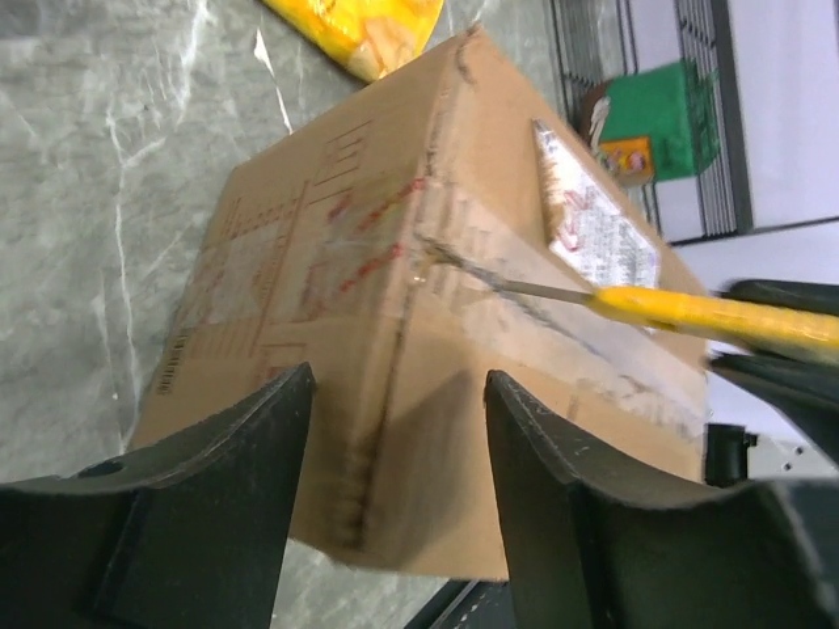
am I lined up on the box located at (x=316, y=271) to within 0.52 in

no

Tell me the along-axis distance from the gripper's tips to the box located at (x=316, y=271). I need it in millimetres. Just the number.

46

